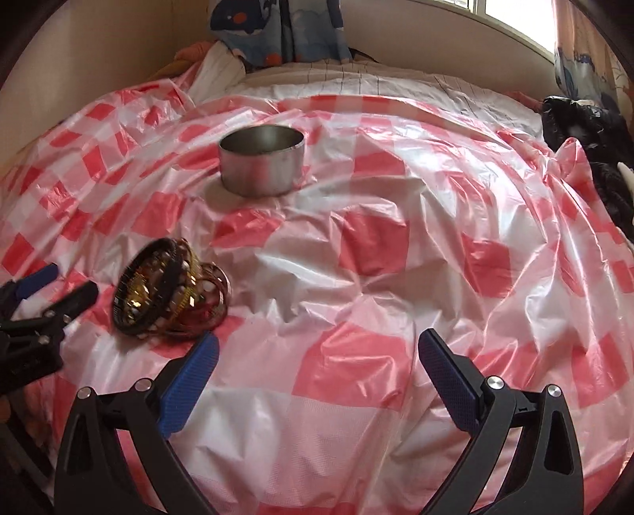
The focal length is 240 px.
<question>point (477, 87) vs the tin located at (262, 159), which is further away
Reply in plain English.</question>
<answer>Of point (477, 87) and the tin located at (262, 159), the one sitting further away is point (477, 87).</answer>
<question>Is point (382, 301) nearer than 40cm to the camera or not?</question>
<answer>yes</answer>
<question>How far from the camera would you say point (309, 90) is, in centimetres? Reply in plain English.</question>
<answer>Seen from the camera, point (309, 90) lies at a depth of 55.7cm.</answer>
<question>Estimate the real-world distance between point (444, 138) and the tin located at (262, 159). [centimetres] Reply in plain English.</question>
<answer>Straight-line distance, point (444, 138) to the tin located at (262, 159): 30.3cm.</answer>
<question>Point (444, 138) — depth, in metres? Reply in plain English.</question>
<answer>Looking through the camera, point (444, 138) is about 0.323m away.</answer>
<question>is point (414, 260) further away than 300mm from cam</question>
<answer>no</answer>
